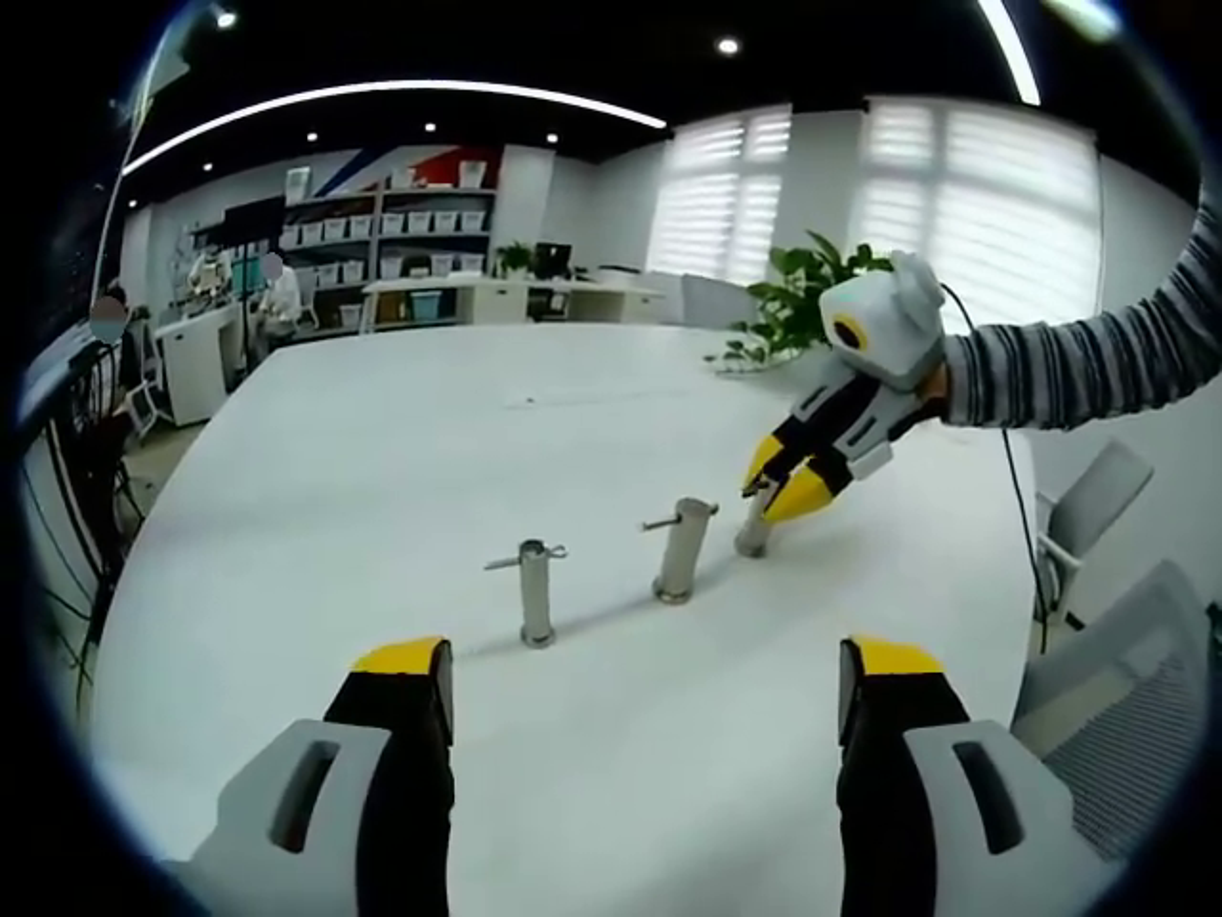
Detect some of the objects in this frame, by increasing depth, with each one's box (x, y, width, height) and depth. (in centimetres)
1. green potted plant: [705, 231, 187, 140], 79.8 cm
2. white desk: [361, 275, 303, 57], 256.0 cm
3. white window blind: [647, 107, 143, 178], 306.9 cm
4. white storage bin: [349, 216, 23, 23], 334.5 cm
5. white storage bin: [317, 264, 23, 24], 339.6 cm
6. white storage bin: [407, 212, 25, 23], 371.3 cm
7. white storage bin: [458, 160, 29, 27], 380.7 cm
8. white storage bin: [433, 210, 25, 23], 389.6 cm
9. white storage bin: [460, 212, 25, 21], 409.2 cm
10. white storage bin: [430, 254, 23, 23], 411.8 cm
11. white storage bin: [458, 254, 27, 19], 429.1 cm

